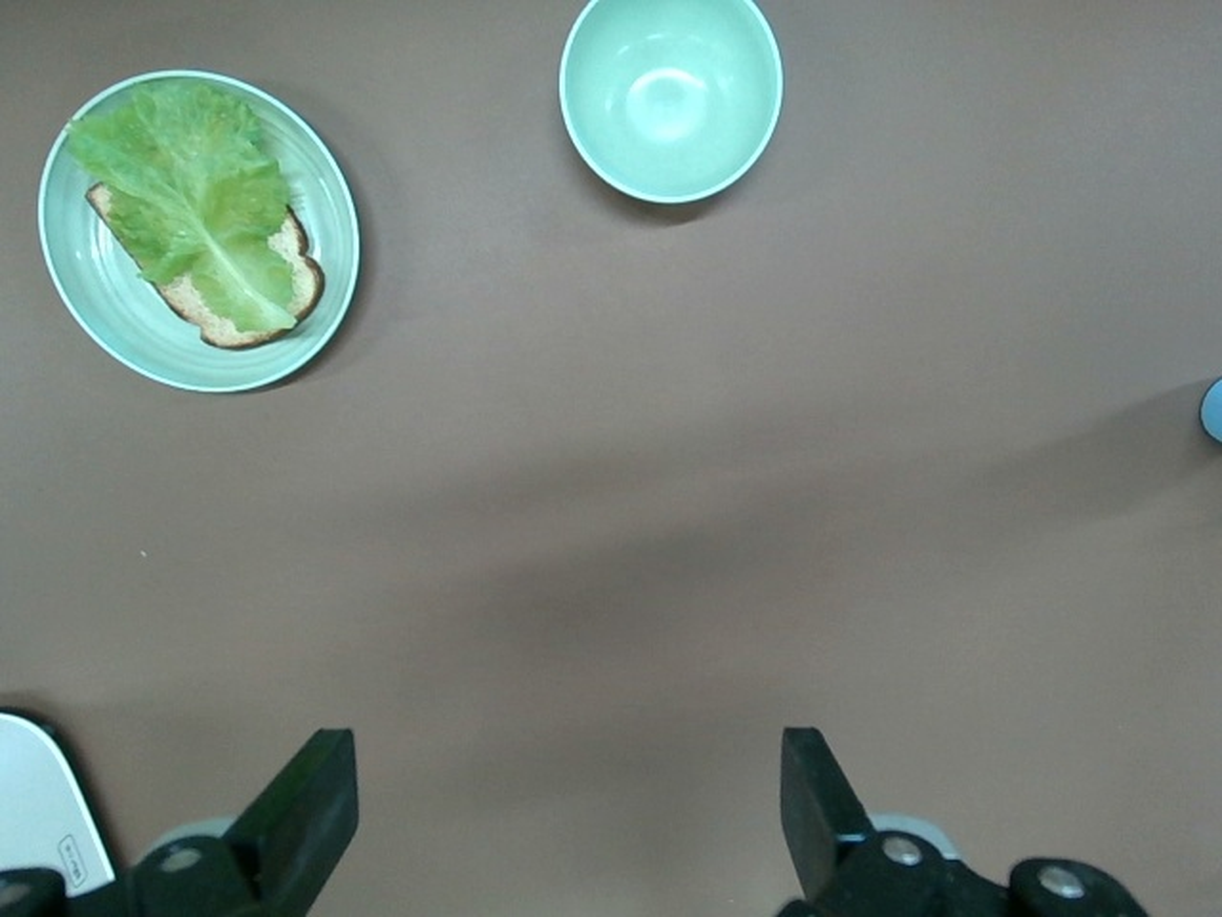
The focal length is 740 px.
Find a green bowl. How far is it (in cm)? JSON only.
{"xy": [669, 98], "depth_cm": 48.3}
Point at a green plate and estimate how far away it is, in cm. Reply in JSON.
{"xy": [77, 287], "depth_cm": 47.6}
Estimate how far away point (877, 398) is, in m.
0.538
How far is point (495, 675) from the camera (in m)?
0.566
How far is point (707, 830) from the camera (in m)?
0.601
